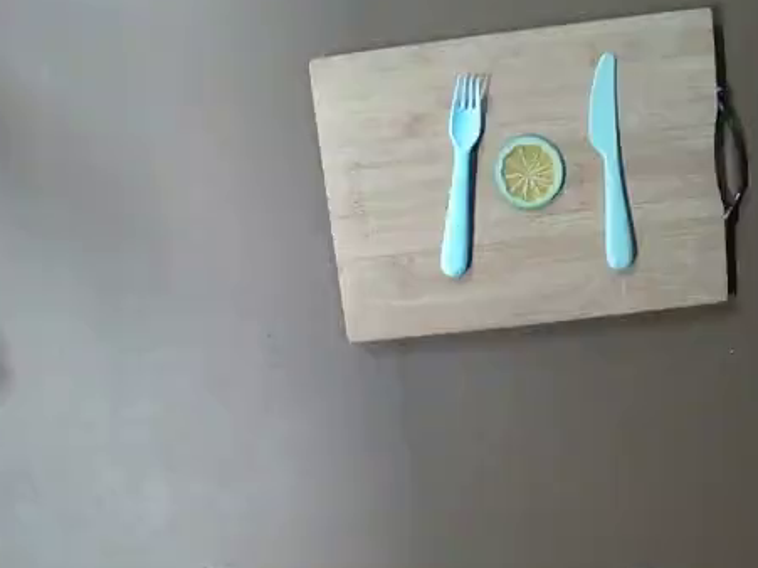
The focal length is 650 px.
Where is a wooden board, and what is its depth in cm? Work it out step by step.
Location: (542, 271)
Endpoints: (328, 200), (712, 155)
Apparent size = √((712 - 328)² + (200 - 155)²) = 387 px
True size ≈ 32.8 cm
Depth = focal length · true size / apparent size = 650 · 32.8 / 387 = 55.1 cm
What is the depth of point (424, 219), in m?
0.559
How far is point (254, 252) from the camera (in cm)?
58.3
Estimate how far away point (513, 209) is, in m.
0.555
